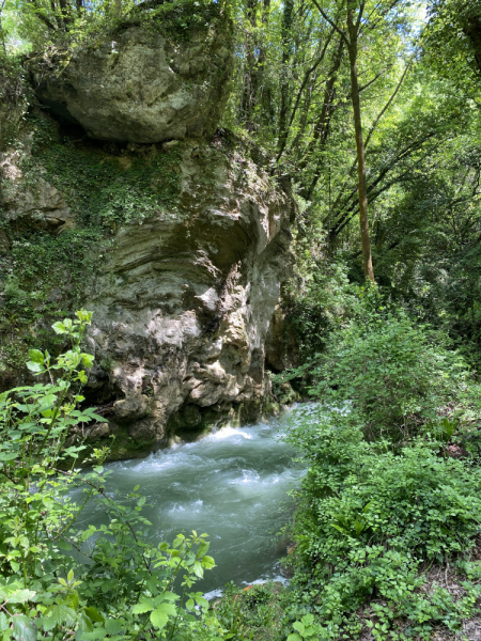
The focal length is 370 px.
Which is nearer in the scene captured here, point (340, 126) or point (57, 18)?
point (57, 18)

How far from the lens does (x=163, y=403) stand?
721 centimetres

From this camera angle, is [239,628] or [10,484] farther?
[239,628]

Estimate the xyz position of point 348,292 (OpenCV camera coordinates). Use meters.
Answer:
(3.65, -0.95, 12.39)

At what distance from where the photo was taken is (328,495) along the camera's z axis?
362 centimetres

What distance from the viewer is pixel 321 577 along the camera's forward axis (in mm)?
2902

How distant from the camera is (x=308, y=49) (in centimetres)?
1186

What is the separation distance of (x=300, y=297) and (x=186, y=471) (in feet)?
24.0

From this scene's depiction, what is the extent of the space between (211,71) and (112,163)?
281cm

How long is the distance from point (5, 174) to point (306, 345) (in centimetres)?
942

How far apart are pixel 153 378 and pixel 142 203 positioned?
355 centimetres

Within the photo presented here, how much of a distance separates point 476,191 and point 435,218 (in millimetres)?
2201

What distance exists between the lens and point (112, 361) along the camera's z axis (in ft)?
22.7

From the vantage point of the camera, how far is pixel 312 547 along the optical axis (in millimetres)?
3084

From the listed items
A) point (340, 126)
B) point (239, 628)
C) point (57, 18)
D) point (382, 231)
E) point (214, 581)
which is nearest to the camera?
point (239, 628)

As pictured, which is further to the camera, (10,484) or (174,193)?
(174,193)

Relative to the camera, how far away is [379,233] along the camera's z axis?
55.7ft

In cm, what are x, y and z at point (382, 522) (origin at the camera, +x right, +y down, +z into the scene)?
(112, 161, 292)

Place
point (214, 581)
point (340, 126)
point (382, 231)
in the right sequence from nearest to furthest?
1. point (214, 581)
2. point (340, 126)
3. point (382, 231)

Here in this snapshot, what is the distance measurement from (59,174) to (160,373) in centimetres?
446

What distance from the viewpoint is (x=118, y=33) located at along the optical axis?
7035 mm

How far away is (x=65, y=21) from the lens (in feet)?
30.9

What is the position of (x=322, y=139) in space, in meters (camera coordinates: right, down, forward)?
(3.08, -6.83, 13.87)
